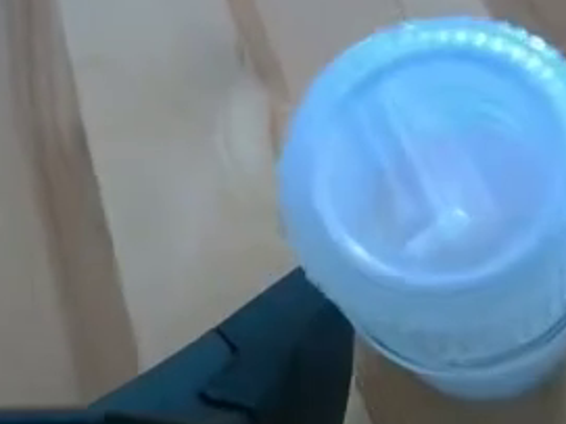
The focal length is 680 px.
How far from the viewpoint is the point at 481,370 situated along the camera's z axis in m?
0.084

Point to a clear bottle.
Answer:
(445, 203)

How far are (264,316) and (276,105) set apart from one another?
0.071 meters

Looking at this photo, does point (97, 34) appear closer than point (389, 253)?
No

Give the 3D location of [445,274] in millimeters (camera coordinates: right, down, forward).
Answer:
(16, 6, 67)

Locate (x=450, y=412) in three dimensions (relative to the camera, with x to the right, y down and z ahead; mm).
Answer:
(28, 33, 111)

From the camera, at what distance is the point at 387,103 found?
2.84 inches

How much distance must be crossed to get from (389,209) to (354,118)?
1.1 cm

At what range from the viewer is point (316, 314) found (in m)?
0.080

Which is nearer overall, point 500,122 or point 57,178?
point 500,122

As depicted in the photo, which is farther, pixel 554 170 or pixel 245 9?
pixel 245 9

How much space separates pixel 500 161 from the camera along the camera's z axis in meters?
0.068

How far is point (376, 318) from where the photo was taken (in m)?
0.072

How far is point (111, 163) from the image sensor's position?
0.151 m

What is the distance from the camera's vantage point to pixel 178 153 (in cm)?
14.6

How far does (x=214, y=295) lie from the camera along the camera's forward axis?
0.436 feet

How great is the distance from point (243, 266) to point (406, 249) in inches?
2.63
